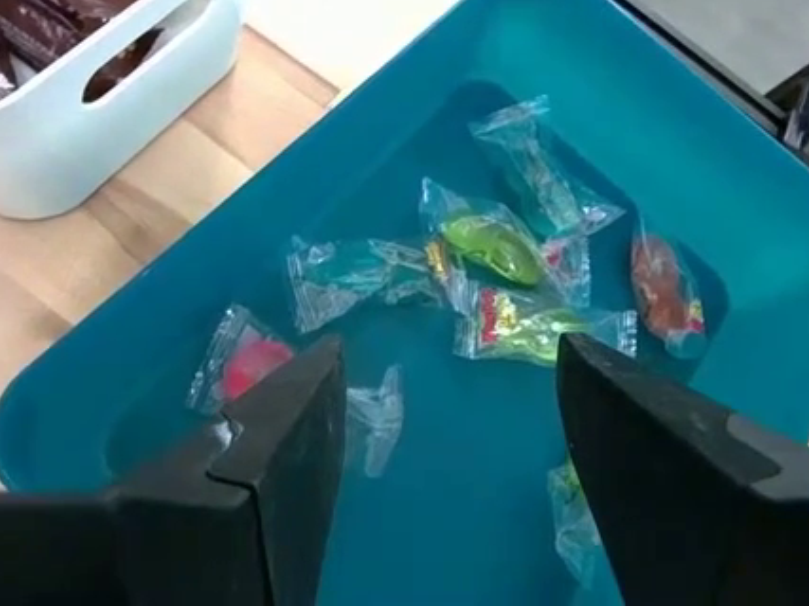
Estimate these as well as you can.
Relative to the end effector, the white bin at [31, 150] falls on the left.
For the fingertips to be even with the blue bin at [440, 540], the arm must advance 3 inches.
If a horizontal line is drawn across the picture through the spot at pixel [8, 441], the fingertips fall above it.
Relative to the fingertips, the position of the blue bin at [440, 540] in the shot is lower.
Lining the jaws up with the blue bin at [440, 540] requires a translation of 0 inches left and 4 inches down.
